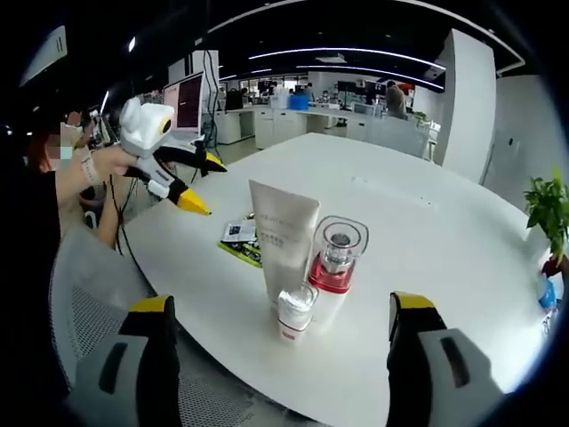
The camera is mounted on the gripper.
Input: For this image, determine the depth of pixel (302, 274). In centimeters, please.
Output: Pixel (302, 274) appears at a camera distance of 16 centimeters.
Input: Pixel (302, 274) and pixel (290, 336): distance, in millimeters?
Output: The vector from pixel (302, 274) to pixel (290, 336) has a length of 73 millimeters.
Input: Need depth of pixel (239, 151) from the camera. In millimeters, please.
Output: From the lens, pixel (239, 151) is about 3050 millimeters away.
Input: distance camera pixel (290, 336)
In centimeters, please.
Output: From where the picture was taken, pixel (290, 336) is about 16 centimeters away.
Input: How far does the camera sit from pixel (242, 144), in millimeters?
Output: Measured from the camera, pixel (242, 144) is 3413 millimeters away.
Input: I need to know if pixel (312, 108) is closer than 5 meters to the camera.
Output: Yes
